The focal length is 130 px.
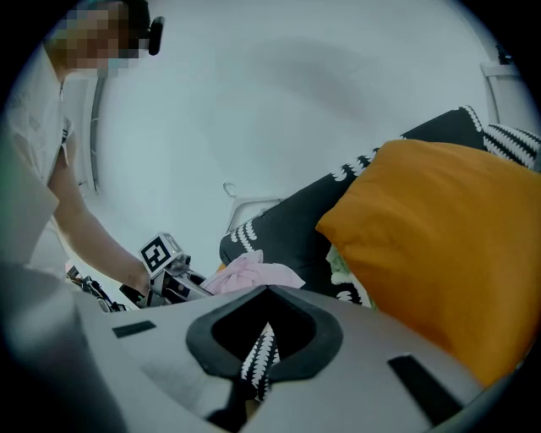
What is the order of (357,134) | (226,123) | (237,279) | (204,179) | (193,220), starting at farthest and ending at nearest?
(193,220), (204,179), (226,123), (357,134), (237,279)

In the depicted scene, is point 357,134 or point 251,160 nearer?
point 357,134

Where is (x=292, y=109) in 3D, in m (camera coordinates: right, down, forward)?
(0.066, -0.357, 0.341)

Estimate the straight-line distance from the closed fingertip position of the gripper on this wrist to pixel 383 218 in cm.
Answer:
19.7

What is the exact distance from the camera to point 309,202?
0.44m

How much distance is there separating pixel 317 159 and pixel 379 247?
0.35 meters

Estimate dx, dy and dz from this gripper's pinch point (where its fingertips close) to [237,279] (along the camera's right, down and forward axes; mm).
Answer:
(-61, 70, 132)

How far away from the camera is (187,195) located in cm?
63.5

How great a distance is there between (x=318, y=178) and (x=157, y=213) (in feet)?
3.71

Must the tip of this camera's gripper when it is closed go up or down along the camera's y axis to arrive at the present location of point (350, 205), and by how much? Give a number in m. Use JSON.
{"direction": "up", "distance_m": 0.079}

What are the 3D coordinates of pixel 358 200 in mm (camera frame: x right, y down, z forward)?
(174, -35, 225)

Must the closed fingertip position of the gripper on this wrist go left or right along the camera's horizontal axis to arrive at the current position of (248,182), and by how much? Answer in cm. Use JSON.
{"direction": "left", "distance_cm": 9.3}

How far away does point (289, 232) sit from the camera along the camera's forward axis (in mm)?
500

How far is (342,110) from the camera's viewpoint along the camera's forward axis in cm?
30.2

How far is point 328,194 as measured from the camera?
1.312 feet

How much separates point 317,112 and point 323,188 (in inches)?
10.01

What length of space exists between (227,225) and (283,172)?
1.304 feet

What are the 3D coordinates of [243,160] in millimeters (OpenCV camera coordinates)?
(-115, -232, 477)

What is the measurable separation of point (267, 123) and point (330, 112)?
214mm

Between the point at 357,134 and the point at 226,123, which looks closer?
the point at 357,134

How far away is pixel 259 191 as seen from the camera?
527 mm

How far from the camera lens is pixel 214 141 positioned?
0.45 metres

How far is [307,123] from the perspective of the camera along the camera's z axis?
35.5cm

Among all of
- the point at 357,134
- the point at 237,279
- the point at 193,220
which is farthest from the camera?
the point at 193,220

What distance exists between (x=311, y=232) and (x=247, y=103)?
1.719ft

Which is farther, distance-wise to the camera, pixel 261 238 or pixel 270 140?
pixel 261 238

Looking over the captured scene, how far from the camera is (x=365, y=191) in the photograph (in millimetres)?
220
